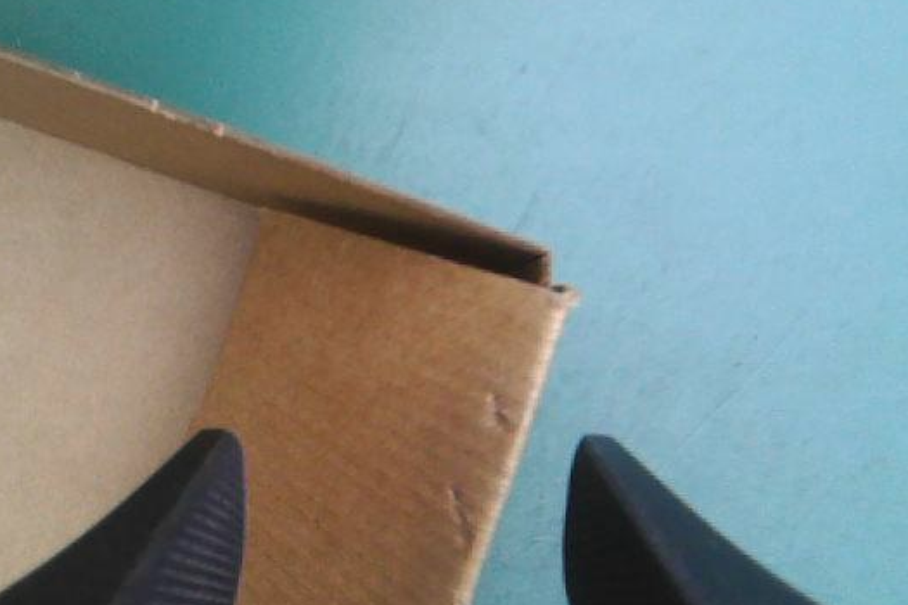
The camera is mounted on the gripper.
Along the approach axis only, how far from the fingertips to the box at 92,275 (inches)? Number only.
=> 5.6
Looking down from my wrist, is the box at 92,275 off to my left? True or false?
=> True
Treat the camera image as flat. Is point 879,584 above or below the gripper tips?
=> Below
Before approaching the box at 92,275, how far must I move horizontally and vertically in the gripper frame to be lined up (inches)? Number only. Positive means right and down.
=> [-3.7, 0.9]
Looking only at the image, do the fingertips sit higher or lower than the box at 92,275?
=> Lower
